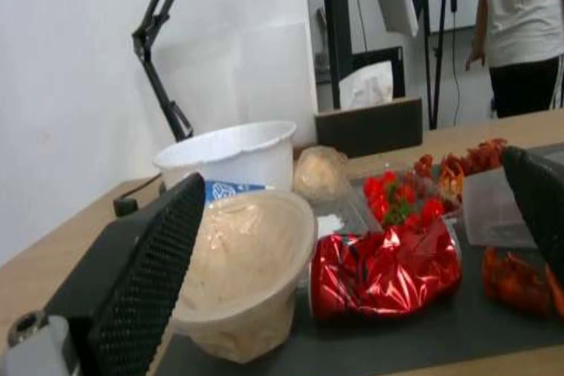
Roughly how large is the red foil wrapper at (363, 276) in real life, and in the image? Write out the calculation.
True span ≈ 12.8 cm
Opposite edges: (309, 284), (459, 262)
Span in pixels = √((459 - 309)² + (284 - 262)²) = 152 px
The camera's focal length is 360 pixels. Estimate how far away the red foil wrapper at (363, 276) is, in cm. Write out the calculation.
Distance = focal length · true span / span in pixels = 360 · 12.8 / 152 = 30.3 cm
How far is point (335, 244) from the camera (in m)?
0.322
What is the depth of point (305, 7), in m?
0.833
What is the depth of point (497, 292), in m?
0.309
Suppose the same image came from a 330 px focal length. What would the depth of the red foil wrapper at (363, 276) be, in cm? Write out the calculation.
Distance = focal length · true span / span in pixels = 330 · 12.8 / 152 = 27.8 cm
